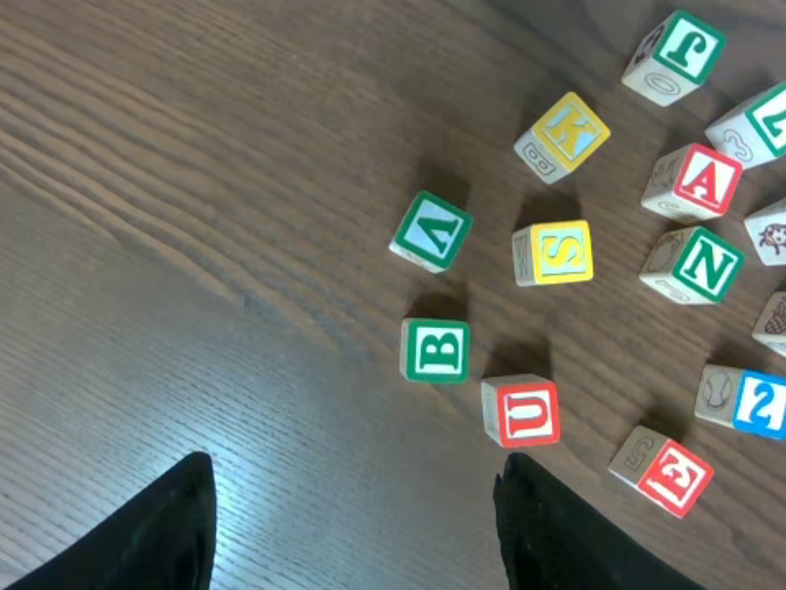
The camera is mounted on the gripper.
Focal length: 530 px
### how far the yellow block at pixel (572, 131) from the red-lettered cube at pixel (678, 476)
It's about 17.9cm.

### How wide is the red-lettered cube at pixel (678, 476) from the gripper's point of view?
Best guess: 3.0cm.

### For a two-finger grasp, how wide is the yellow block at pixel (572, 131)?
About 3.0cm.

